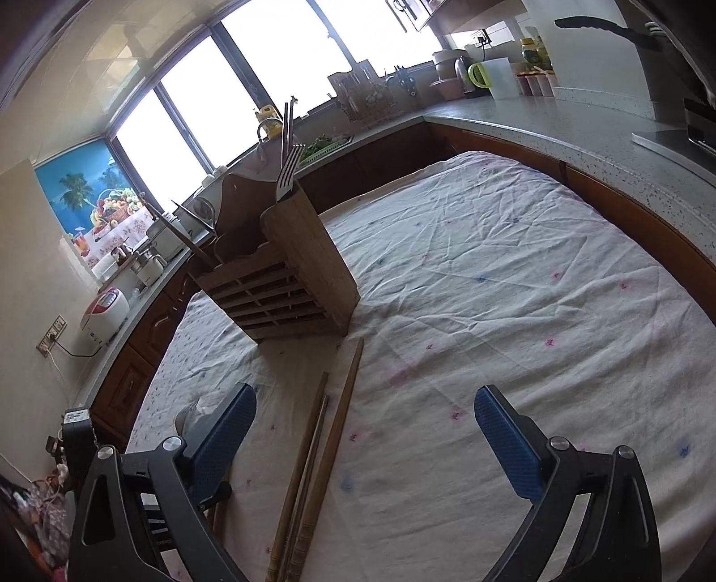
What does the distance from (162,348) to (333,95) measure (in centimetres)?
176.2

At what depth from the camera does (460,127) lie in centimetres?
62.3

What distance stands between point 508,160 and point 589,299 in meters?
0.340

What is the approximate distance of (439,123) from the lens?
0.798 metres

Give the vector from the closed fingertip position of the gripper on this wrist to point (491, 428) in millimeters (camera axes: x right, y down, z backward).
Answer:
(49, 11, 38)

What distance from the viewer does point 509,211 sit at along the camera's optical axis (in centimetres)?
28.3

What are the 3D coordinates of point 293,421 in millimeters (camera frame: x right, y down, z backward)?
(-60, 98, -217)

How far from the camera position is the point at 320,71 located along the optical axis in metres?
1.318

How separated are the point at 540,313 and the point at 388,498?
16.8 centimetres

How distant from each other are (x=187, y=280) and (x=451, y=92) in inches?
69.28

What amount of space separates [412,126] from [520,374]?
118.7cm

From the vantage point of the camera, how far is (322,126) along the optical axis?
142.5cm

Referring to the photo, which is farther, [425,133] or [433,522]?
[425,133]

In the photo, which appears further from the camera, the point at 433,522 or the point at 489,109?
the point at 489,109

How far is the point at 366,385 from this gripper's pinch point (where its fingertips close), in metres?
0.089

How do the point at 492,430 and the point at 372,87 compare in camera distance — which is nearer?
the point at 492,430

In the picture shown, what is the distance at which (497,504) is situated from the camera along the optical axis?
108 millimetres

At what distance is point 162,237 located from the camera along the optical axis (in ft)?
4.850

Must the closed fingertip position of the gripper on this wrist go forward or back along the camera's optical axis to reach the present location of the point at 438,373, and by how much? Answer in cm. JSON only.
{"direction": "forward", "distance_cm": 6.2}

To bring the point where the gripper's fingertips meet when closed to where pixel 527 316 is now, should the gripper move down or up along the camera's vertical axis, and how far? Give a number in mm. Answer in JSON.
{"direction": "up", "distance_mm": 29}

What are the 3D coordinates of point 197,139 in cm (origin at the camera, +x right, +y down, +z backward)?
(-130.0, -130.7, -156.6)

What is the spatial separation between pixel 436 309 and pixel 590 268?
14.8cm

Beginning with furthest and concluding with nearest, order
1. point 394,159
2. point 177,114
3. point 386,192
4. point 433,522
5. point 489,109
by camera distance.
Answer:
point 177,114
point 394,159
point 489,109
point 386,192
point 433,522

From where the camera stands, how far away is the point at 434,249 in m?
0.300

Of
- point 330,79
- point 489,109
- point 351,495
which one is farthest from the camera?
point 330,79

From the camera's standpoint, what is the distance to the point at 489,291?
22.0cm

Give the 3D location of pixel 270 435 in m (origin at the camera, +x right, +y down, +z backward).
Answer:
(-0.082, 0.114, -0.217)
